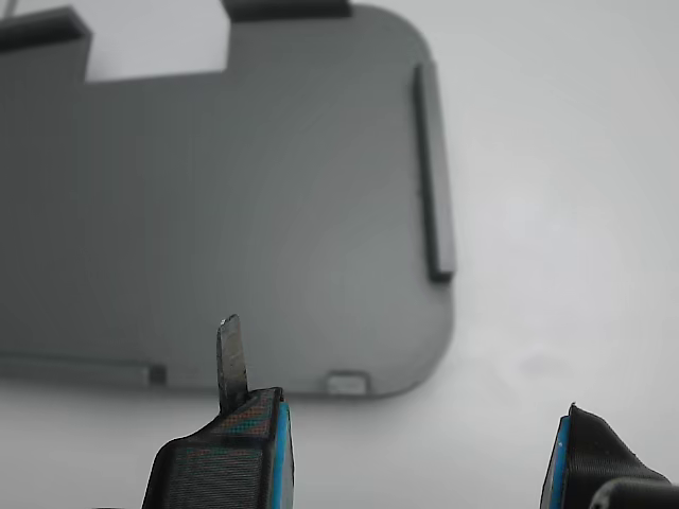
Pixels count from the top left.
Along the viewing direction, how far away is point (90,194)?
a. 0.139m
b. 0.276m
b

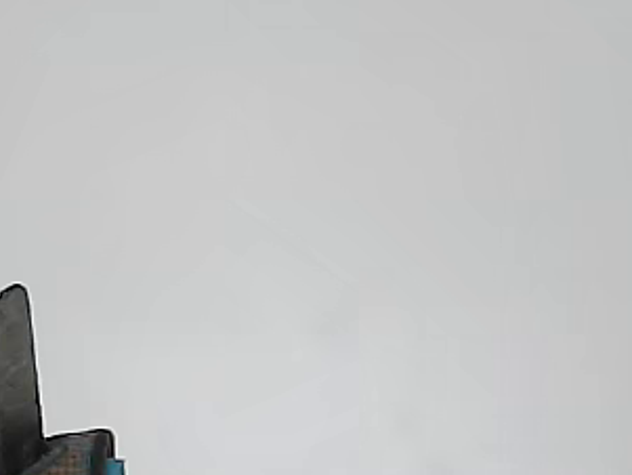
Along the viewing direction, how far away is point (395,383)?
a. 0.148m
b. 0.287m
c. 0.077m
b

